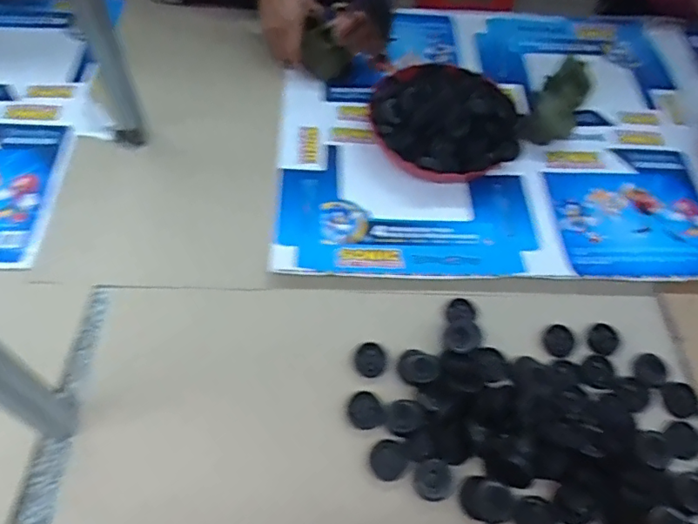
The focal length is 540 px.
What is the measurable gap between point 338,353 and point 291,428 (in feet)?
0.353

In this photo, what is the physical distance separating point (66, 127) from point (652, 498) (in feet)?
3.108

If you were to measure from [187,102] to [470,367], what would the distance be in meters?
0.842

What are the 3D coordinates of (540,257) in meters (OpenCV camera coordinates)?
(0.275, -0.007, 0.774)

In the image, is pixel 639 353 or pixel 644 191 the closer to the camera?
pixel 639 353

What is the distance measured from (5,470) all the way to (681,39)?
1.444m

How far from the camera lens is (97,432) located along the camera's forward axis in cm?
61.8

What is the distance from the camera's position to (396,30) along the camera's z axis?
1.081m

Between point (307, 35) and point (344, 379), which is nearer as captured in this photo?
point (344, 379)

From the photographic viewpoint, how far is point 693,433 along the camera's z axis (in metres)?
0.645

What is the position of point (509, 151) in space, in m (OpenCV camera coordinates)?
(0.247, -0.170, 0.833)

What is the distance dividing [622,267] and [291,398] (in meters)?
0.501

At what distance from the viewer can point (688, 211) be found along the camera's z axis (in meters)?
0.863

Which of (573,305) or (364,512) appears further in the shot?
(573,305)

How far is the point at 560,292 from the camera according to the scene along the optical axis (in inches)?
28.99

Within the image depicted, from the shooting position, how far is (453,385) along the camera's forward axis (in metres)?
0.629

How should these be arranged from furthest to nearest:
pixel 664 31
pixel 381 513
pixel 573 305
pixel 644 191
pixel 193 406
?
pixel 664 31, pixel 644 191, pixel 573 305, pixel 193 406, pixel 381 513

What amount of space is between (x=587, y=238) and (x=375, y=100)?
0.377 m

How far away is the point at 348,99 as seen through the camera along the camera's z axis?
924 mm

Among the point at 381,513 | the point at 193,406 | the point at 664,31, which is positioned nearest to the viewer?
the point at 381,513

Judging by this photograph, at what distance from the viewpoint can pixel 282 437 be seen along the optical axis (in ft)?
2.033

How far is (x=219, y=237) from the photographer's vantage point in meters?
0.984

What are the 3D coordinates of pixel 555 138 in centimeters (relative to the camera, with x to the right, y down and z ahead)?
(34.2, -20.4, 89.5)
